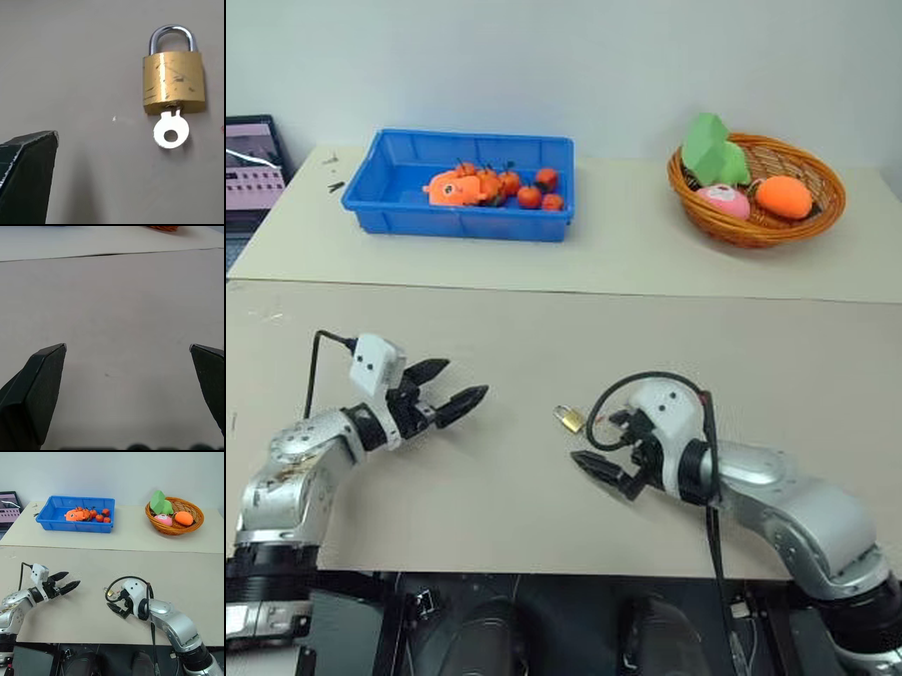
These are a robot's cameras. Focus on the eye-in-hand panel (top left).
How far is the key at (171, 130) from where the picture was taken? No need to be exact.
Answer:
The key at (171, 130) sits about 12 cm away.
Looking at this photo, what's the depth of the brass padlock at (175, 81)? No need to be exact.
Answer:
Estimated at 12 cm.
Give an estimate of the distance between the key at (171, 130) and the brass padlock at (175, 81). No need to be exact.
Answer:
Around 2 cm.
